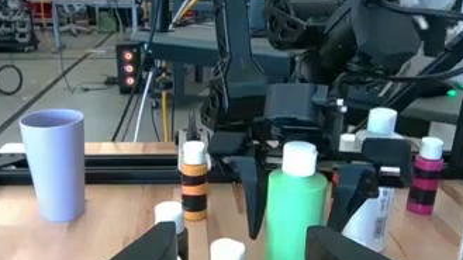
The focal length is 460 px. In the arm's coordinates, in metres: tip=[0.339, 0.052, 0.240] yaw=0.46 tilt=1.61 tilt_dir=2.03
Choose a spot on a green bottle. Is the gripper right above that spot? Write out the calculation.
Green bottle: at (296, 207)
Going straight down, the gripper lands: below the picture
Offset right in the picture ≈ 0.065 m
Offset up in the picture ≈ 0.255 m
Picture right, in the arm's axes = (cos(yaw), sin(yaw)) = (cos(0.46), sin(0.46)) = (0.896, 0.444)
Picture up, in the arm's axes = (-sin(yaw), cos(yaw)) = (-0.444, 0.896)
Move = offset right × picture right + offset up × picture up = 0.065 × (0.896, 0.444) + 0.255 × (-0.444, 0.896) = (-0.055, 0.257) m
New position = tip + move = (0.339, 0.052) + (-0.055, 0.257) = (0.284, 0.309) m
Distance to move = √((-0.055)² + 0.257²) = 0.263 m
Lined up (within 0.02 m)? 0.263 ≥ 0.02, so no
